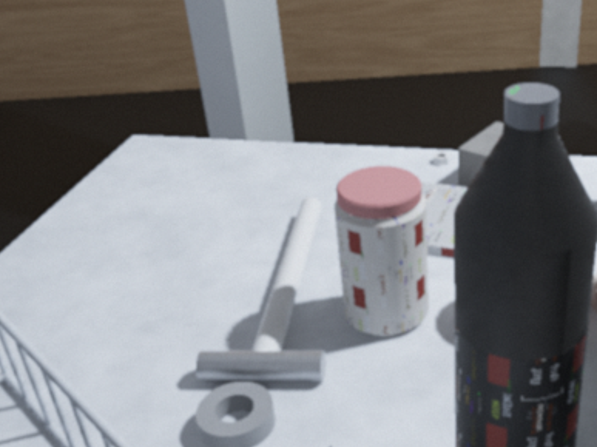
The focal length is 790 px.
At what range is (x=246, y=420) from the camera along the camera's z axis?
64.6 cm

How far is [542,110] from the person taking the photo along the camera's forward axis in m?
0.413

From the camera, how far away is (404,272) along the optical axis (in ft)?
2.310

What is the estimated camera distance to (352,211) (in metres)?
0.684

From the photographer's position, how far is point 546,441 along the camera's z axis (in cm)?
50.2

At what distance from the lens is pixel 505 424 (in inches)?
19.56

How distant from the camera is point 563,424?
19.72 inches

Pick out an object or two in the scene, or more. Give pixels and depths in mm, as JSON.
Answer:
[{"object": "bottle", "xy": [522, 316], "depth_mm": 449}]

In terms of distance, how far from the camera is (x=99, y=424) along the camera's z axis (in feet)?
1.769
